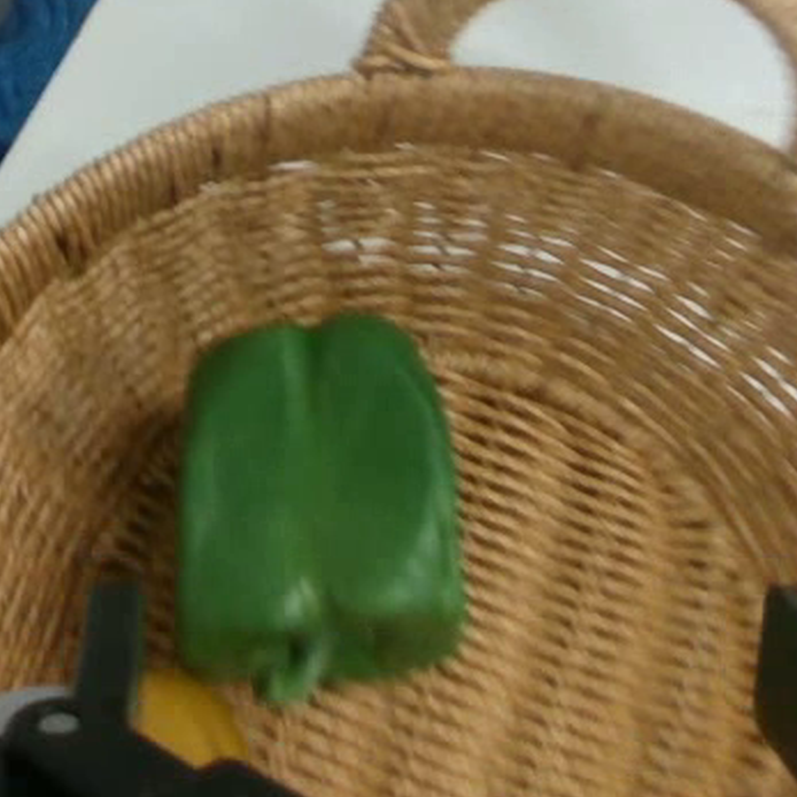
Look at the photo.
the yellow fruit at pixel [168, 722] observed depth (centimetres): 29.0
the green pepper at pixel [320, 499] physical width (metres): 0.059
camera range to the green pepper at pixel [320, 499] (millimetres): 290
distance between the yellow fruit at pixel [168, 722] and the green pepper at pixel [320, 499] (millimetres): 56
